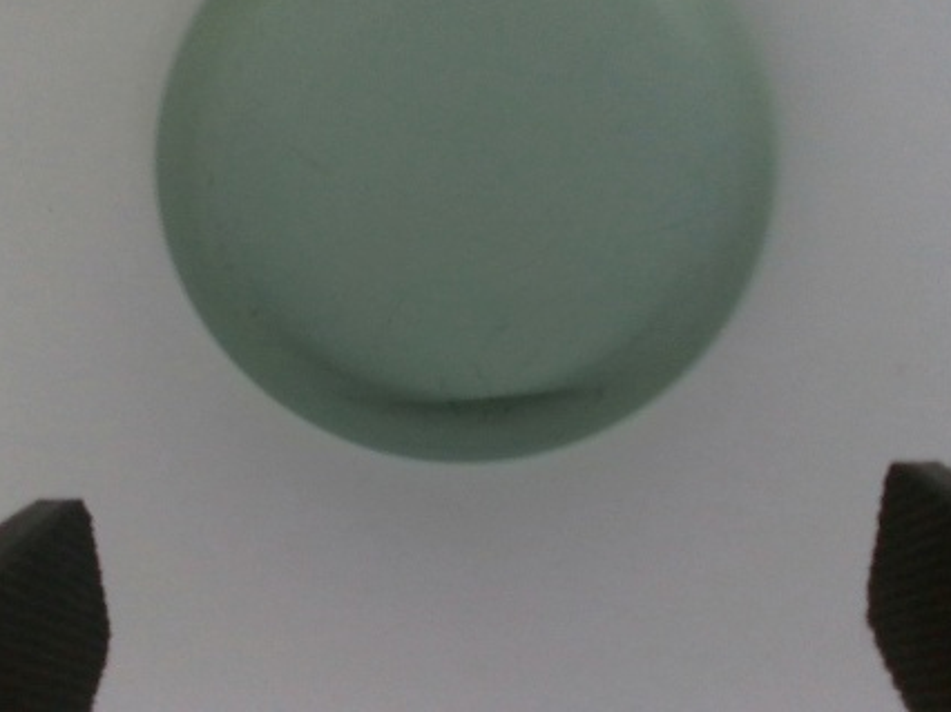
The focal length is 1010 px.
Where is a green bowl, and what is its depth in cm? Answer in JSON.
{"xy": [469, 139], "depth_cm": 32.0}
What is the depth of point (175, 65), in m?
0.313
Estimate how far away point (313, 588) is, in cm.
31.2
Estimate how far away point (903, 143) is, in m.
0.316
